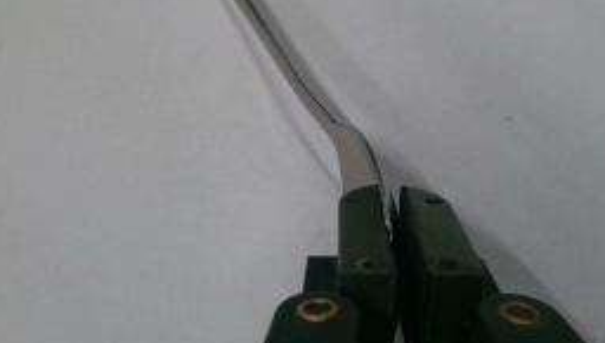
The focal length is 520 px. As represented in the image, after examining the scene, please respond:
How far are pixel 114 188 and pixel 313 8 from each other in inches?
2.86

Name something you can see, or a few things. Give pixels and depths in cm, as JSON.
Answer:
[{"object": "thin metal utensil", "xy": [303, 83], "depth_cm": 13.7}]

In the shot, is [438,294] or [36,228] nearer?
[438,294]

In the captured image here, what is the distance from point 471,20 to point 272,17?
5.5 cm

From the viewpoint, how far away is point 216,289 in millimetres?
121

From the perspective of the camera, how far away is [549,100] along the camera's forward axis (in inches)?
4.79

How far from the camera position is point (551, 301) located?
0.10m

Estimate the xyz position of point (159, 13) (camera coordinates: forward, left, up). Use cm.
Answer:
(15.7, 4.2, 4.7)

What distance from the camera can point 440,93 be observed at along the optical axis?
128mm

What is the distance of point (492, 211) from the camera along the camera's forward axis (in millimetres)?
114

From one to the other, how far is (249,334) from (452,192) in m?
0.06

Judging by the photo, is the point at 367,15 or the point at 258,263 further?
the point at 367,15

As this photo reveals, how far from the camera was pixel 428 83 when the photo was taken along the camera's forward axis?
0.13 meters

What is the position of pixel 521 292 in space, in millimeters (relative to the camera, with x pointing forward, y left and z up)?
(107, -47, -26)

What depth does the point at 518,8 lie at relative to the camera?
13.3 centimetres

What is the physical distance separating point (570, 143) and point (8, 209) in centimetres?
14.4

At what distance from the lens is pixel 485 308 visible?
0.07 m

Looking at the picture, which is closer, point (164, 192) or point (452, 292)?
point (452, 292)
